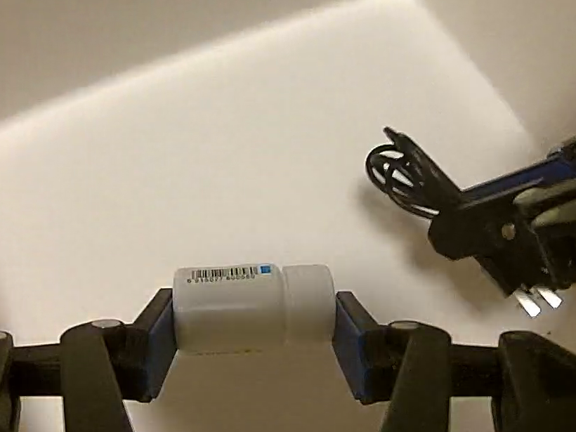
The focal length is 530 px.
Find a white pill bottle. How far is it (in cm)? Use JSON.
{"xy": [252, 309], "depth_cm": 13.2}
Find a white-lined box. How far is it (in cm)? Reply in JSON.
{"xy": [142, 79], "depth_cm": 27.6}
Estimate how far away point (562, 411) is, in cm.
6.1
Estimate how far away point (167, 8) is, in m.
0.26
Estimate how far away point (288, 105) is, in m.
0.28
